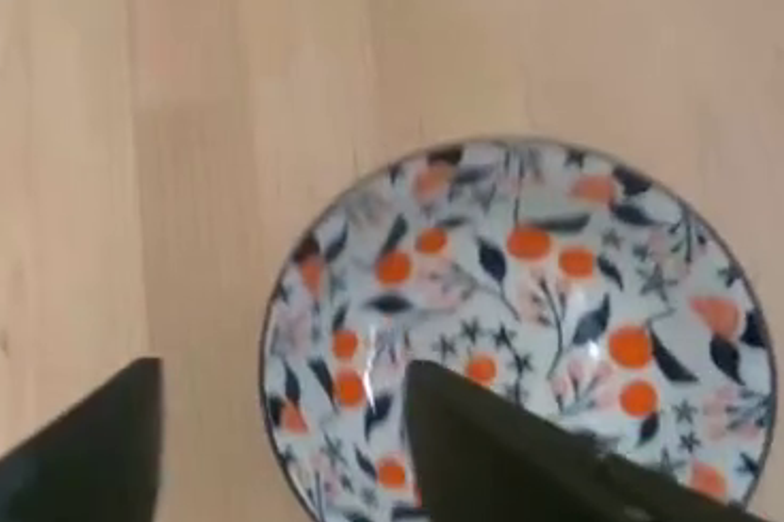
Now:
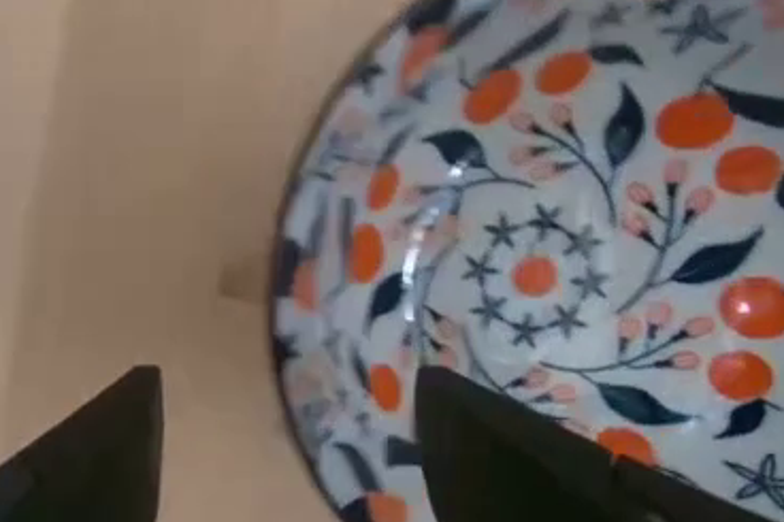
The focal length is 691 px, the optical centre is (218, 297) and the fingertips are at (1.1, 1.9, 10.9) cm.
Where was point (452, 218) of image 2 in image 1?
[406, 347]
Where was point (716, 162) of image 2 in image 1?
[558, 261]
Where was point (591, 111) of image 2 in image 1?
[464, 255]
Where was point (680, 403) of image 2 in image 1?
[609, 430]
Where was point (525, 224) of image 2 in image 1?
[458, 337]
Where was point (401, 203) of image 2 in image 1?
[364, 349]
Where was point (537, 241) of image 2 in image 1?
[472, 345]
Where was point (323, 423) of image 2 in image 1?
[325, 498]
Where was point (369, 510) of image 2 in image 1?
out of view
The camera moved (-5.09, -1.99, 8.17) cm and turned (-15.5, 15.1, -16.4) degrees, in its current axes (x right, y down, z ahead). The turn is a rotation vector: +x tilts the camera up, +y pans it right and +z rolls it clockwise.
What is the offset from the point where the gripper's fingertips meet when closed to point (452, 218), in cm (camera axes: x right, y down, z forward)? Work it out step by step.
In image 1: (406, 347)
Lens distortion: small
Without the rotation = (406, 347) rotated by (15.5, -15.1, 16.4) degrees = (227, 186)
Parallax in x = 227 - 452 = -225 px
Pixels from centre = 227 - 218 = 9 px
Depth = (focal length * move right - pixels from centre * move ahead) / parallax = (691 * (-5.09) - 9 * 8.17) / (-225) = (-3517.19 - 73.53) / (-225) = -3590.72 / (-225) = 16.0 cm
Right of the camera = (x - centre x) * depth / focal length = (452 - 218) * 16.0 / 691 = 5.4 cm
Down from the camera = (y - centre y) * depth / focal length = (218 - 297) * 16.0 / 691 = -1.8 cm
Offset = (right, down, depth) - fingertips = (5.4, -1.8, 16.0) - (1.1, 1.9, 10.9) = (4.3, -3.7, 5.1) cm
Would closing now pinch that exact spot? no
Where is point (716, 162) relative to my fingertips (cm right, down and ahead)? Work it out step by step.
In image 1: (558, 261)
Lens distortion: small
Without the rotation = (558, 261) rotated by (15.5, -15.1, 16.4) degrees = (385, 149)
Parallax in x = 385 - 716 = -331 px
Pixels from centre = 385 - 218 = 167 px
Depth = (focal length * move right - pixels from centre * move ahead) / parallax = (691 * (-5.09) - 167 * 8.17) / (-331) = (-3517.19 - 1364.39) / (-331) = -4881.58 / (-331) = 14.7 cm
Right of the camera = (x - centre x) * depth / focal length = (716 - 218) * 14.7 / 691 = 10.6 cm
Down from the camera = (y - centre y) * depth / focal length = (162 - 297) * 14.7 / 691 = -2.9 cm
Offset = (right, down, depth) - fingertips = (10.6, -2.9, 14.7) - (1.1, 1.9, 10.9) = (9.5, -4.8, 3.8) cm
Would closing now pinch that exact spot? no
